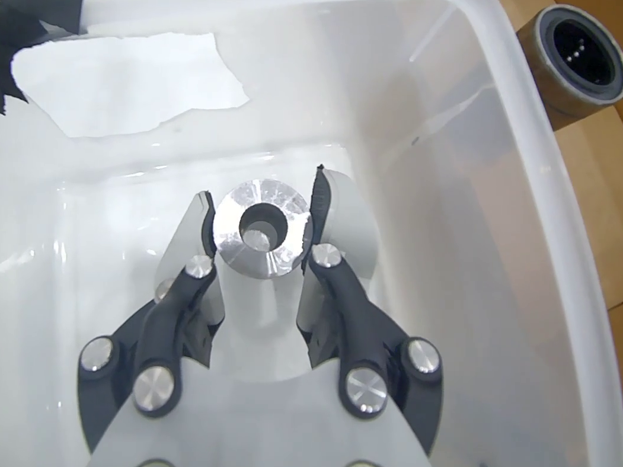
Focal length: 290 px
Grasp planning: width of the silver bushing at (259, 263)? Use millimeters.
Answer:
34 millimeters
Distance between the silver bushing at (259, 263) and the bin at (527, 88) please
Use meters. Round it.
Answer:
0.10 meters
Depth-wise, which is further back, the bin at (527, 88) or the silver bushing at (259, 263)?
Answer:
the silver bushing
